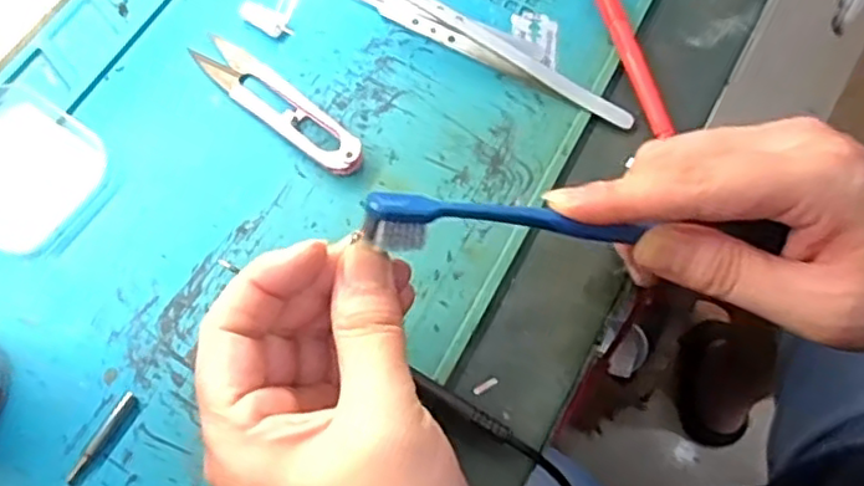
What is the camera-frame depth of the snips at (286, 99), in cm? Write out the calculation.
Edges: (190, 49), (348, 176)
Physical size across the line of sight ≈ 9.4 cm
Apparent size = √((348 - 190)² + (176 - 49)²) = 203 px
Focal length ≈ 730 px
Depth = focal length · physical size / apparent size = 730 · 9.4 / 203 = 33.8 cm
